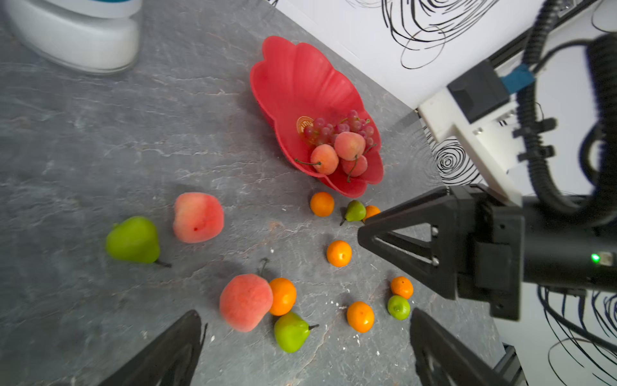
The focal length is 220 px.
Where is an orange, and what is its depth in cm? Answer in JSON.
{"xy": [361, 315], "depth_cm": 25.8}
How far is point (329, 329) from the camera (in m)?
0.256
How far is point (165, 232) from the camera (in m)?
0.191
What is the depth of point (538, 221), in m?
0.134
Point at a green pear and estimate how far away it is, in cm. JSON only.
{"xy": [131, 237], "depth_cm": 15.3}
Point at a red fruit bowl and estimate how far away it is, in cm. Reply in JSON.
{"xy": [299, 86], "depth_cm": 37.2}
